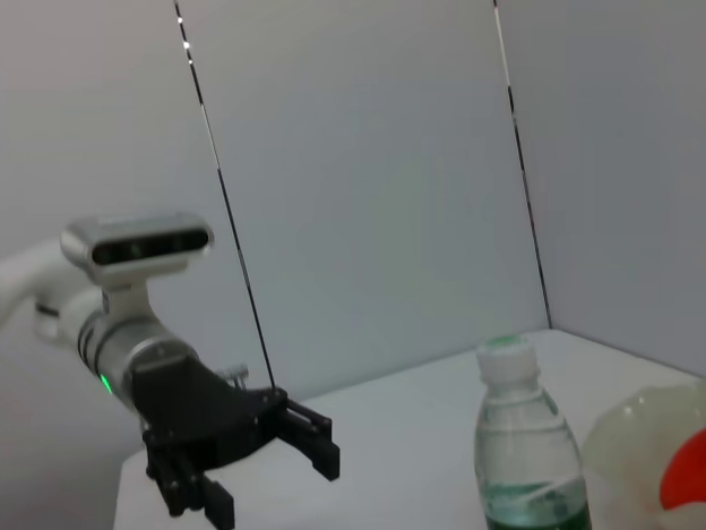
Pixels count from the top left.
From where the picture was taken, the surface at 349,91 is about 34.6 inches away.
The z-distance from the camera to the surface at 17,19 is 30.5 inches.
Along the camera's viewing axis, the surface at 70,43 is 31.1 inches out.
From the viewpoint of this photo, the surface at 53,94 is 31.2 inches away.
In the real scene, the surface at 53,94 and the surface at 230,174 are separated by 8.5 inches, point to point.
In this image, the depth of the surface at 261,328 is roughly 34.9 inches.
The Euclidean distance from the surface at 349,91 to the surface at 17,19 measures 15.2 inches.
